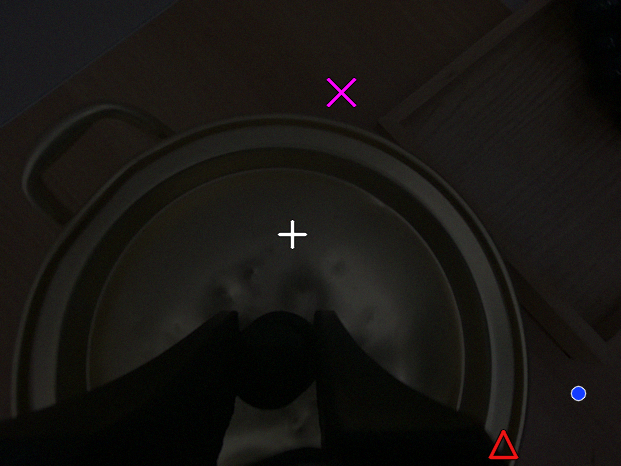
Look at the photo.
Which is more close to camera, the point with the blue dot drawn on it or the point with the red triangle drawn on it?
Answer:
point with the red triangle drawn on it
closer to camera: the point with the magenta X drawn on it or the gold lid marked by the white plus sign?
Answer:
gold lid marked by the white plus sign
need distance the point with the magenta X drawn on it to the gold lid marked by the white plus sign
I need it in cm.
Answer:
11.8
